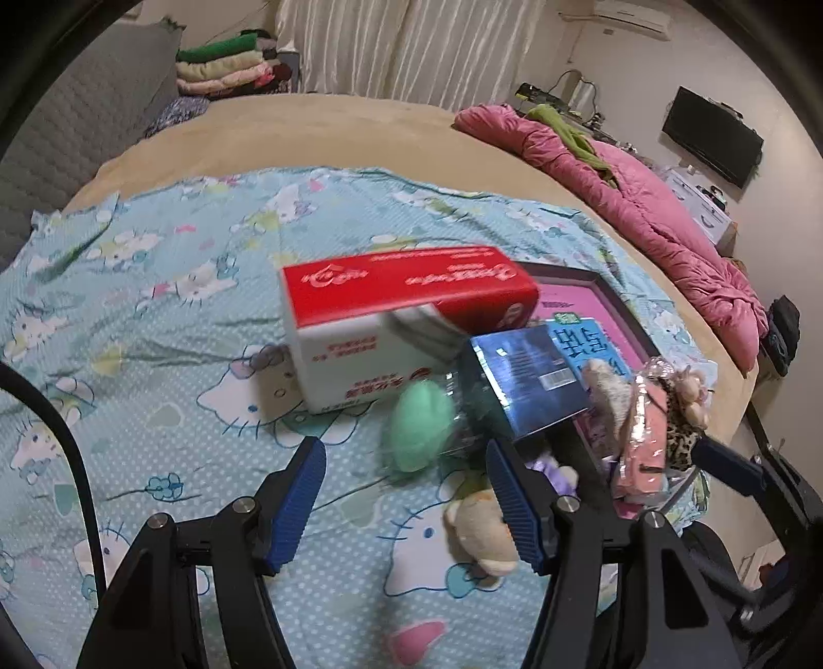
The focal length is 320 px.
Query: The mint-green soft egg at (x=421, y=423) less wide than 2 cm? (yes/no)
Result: No
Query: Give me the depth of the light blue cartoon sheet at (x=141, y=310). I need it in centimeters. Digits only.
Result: 21.1
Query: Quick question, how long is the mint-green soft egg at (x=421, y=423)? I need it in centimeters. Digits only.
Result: 5.8
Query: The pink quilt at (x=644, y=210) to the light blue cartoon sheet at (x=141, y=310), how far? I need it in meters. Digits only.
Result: 1.138
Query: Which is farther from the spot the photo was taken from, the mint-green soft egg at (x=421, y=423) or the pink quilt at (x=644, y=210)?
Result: pink quilt
